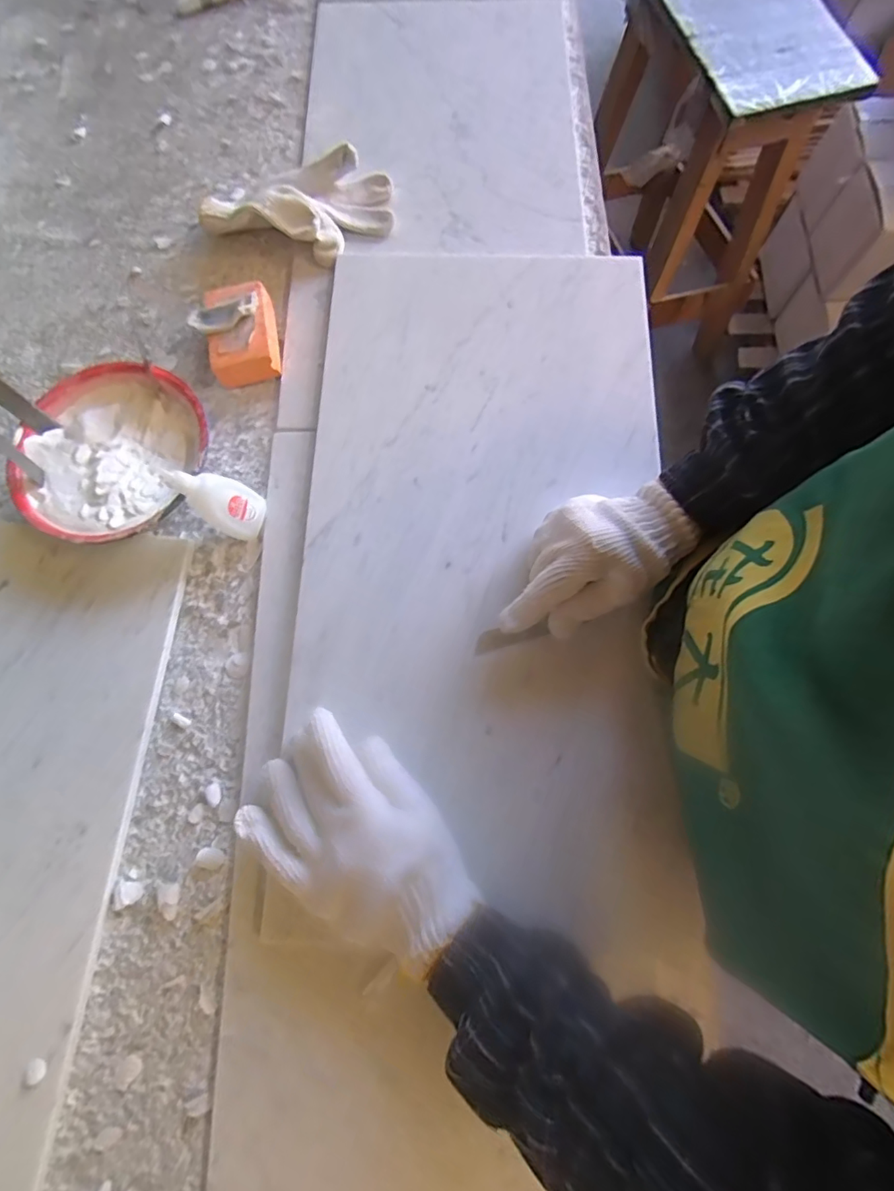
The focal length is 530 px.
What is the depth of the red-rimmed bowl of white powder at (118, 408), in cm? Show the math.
Endpoints: (8, 458), (205, 457)
Actual size ~ 17.2 cm
Apparent size = sqrt((205 - 8)**2 + (458 - 457)**2) = 197 px
Depth = focal length * actual size / apparent size = 530 * 17.2 / 197 = 46.3 cm
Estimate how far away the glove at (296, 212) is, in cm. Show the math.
Endpoints: (218, 234), (376, 171)
Actual size ~ 17.2 cm
Apparent size = sqrt((376 - 218)**2 + (234 - 171)**2) = 170 px
Depth = focal length * actual size / apparent size = 530 * 17.2 / 170 = 53.6 cm
